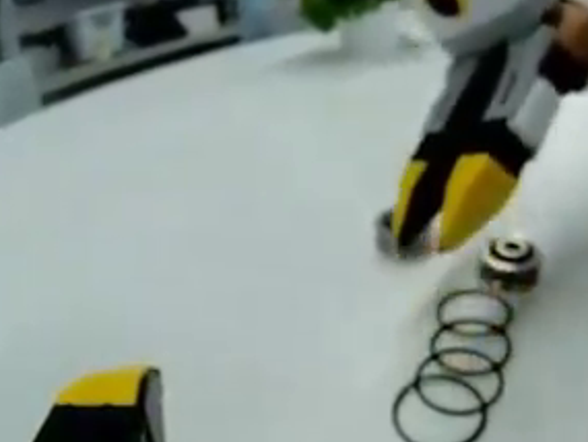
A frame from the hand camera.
Q1. In three-dimensional space, how far apart are the spot at x=145, y=120 and the spot at x=331, y=379? [cm] Leave out the unit.
A1. 60.0

Q2. Could you estimate how far the spot at x=413, y=91 is from the camera? [cm] Leave out the unit.
A2. 64.3

Q3. Camera distance of the spot at x=316, y=62? [cm] Leave out the unit.
A3. 94.1

